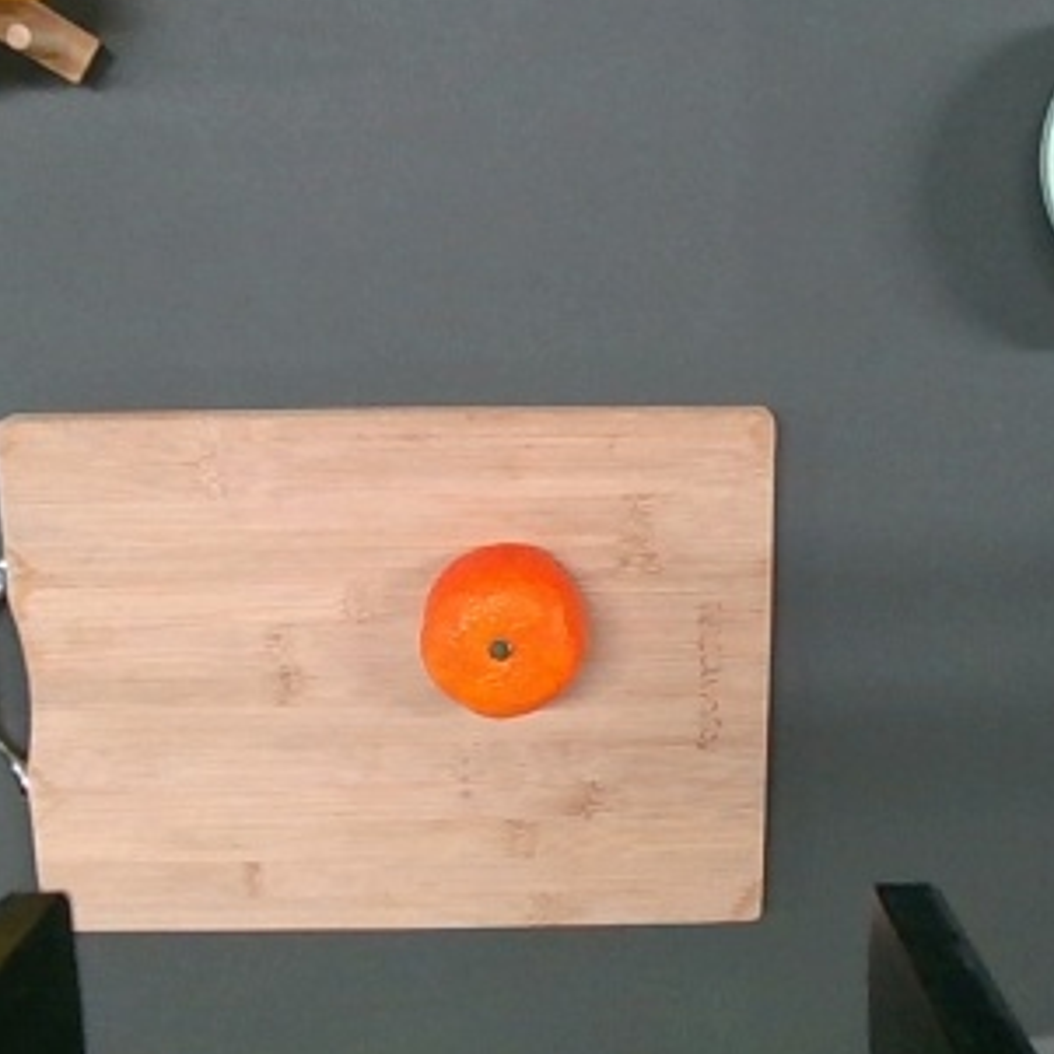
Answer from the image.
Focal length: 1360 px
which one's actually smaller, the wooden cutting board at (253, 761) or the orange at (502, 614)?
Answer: orange
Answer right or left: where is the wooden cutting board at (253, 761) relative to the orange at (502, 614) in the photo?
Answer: left
